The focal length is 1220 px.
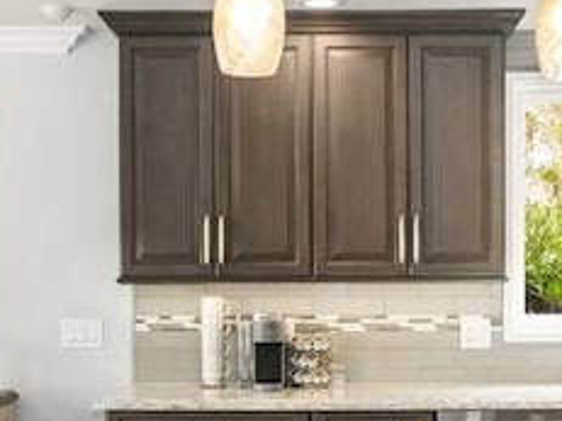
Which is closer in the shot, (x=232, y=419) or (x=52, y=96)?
(x=232, y=419)

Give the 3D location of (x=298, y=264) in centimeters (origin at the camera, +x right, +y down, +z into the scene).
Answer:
(6, 20, 443)

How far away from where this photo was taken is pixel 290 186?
4.44 m

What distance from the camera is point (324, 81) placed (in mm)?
4462

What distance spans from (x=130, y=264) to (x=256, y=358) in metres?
0.58

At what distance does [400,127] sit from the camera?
443 centimetres

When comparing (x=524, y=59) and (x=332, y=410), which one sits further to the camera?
(x=524, y=59)

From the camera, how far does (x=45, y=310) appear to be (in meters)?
4.84

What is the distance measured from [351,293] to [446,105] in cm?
83

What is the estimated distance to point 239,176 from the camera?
4451 millimetres

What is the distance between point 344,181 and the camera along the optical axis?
4438mm

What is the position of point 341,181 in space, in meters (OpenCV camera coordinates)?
(0.22, -0.10, 4.44)

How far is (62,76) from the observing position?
490 centimetres

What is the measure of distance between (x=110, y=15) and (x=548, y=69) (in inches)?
103

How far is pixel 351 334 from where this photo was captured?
473cm

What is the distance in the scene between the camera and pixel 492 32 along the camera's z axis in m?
4.44

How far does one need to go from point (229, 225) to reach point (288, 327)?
48 cm

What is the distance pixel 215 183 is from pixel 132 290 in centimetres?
64

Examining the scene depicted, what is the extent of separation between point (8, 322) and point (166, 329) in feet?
2.07

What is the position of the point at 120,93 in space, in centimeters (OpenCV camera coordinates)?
(-58, -42, 452)
